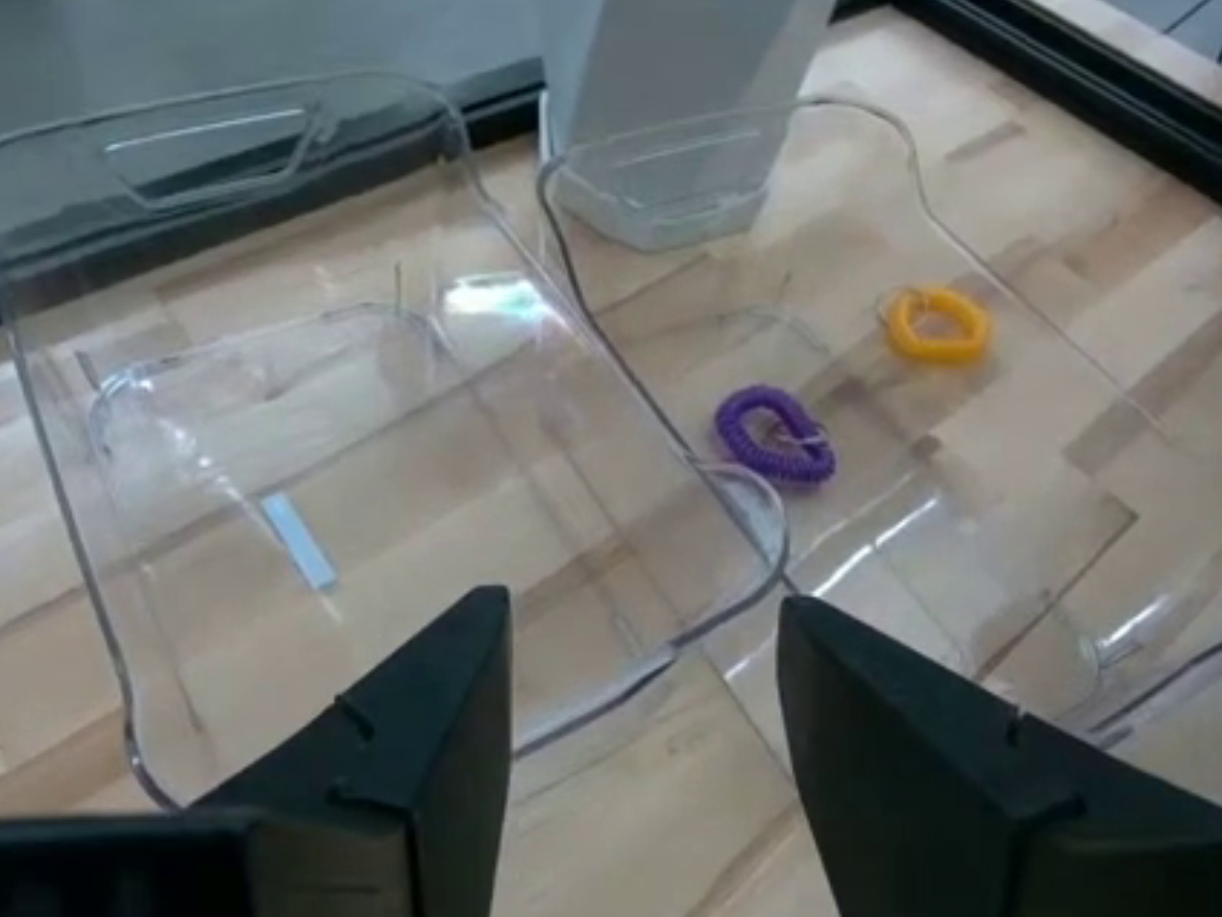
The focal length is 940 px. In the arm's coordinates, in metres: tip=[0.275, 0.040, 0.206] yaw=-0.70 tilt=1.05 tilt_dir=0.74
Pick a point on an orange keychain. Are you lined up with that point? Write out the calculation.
Orange keychain: pixel (920, 301)
Going straight down, the gripper lands: below the image
Error right in the image ≈ 0.210 m
Error up in the image ≈ 0.314 m
Image right, in the arm's axes = (cos(yaw), sin(yaw)) = (cos(-0.70), sin(-0.70)) = (0.765, -0.644)
Image up, in the arm's axes = (-sin(yaw), cos(yaw)) = (0.644, 0.765)
Move = error right · image right + error up · image up = 0.210 · (0.765, -0.644) + 0.314 · (0.644, 0.765) = (0.363, 0.105) m
Target = tip + move = (0.275, 0.040) + (0.363, 0.105) = (0.638, 0.145) m
Distance to move = √(0.363² + 0.105²) = 0.378 m
Lined up (within 0.02 m)? 0.378 ≥ 0.02, so no
